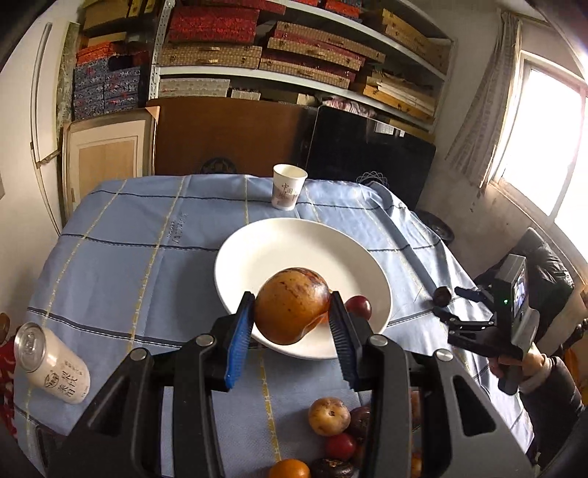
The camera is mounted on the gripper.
Rebuilding this photo as paper cutout layers, should the small red fruit near (358, 304) be placed in front of the dark purple fruit near (358, 427)?

no

If you slide a sheet of paper down over the printed photo from its top edge, which of the paper cup or the small red fruit near (358, 304) gets hidden first?

the paper cup

